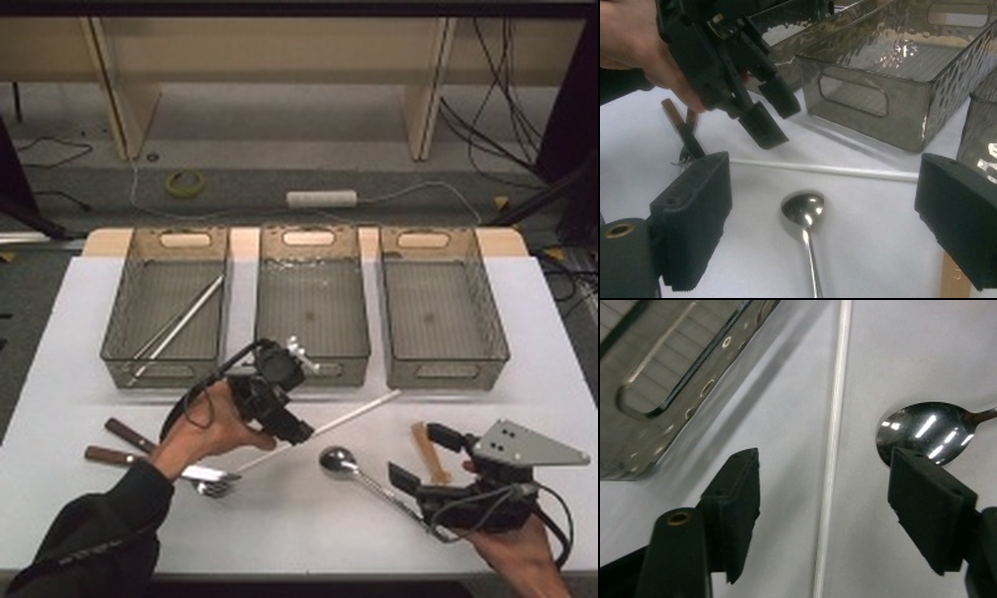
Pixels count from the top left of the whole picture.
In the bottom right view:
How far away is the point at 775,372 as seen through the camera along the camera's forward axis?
155 mm

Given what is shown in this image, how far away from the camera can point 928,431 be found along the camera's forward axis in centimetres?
14.6

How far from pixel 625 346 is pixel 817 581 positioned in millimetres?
133

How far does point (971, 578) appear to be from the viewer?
65mm

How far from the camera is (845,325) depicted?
161 mm

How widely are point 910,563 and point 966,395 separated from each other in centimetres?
10.4

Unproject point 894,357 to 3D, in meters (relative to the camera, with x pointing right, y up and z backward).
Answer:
(0.058, 0.055, -0.160)

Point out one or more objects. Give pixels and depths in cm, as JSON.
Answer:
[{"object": "white chopstick", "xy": [832, 449], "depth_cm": 15.1}, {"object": "spoon", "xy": [921, 431], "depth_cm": 14.7}]

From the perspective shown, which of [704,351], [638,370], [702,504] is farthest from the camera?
[704,351]

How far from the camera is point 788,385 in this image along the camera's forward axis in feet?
0.508

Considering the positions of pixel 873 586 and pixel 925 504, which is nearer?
pixel 925 504

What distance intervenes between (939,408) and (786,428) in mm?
84

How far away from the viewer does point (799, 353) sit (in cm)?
15.7

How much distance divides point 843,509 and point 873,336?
10.4 cm

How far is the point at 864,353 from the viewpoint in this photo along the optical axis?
0.524ft

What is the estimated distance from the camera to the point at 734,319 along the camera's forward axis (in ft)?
0.408

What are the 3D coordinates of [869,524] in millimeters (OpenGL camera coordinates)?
(39, -41, -147)

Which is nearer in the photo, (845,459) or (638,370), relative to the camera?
(638,370)
